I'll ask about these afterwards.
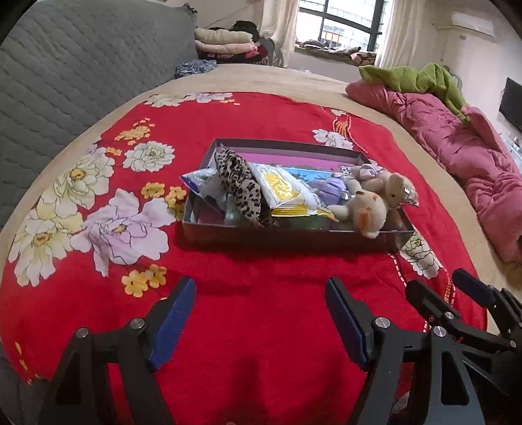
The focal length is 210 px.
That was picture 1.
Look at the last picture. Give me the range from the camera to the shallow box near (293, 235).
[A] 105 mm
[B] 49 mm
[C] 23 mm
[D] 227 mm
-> [D] 227 mm
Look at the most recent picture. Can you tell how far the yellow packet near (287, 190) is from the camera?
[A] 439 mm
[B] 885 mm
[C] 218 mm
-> [C] 218 mm
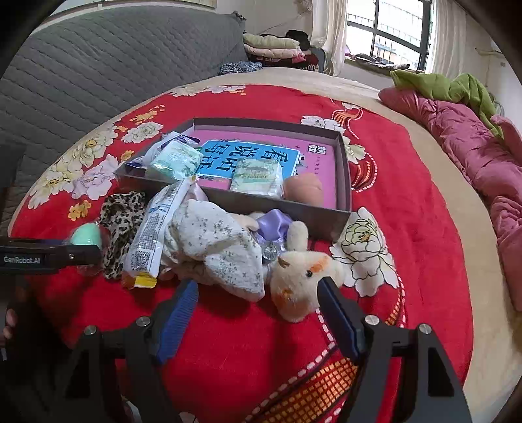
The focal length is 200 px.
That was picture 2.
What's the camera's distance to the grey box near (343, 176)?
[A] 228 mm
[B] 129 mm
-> [A] 228 mm
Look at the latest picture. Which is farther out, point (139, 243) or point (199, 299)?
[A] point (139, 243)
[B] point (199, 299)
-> [B] point (199, 299)
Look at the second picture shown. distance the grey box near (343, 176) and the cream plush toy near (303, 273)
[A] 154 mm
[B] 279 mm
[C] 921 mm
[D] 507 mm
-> [A] 154 mm
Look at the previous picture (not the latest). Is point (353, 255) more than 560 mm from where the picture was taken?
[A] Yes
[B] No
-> [B] No
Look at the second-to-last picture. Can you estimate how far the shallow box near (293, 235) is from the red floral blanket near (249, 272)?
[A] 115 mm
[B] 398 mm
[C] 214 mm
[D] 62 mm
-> [D] 62 mm
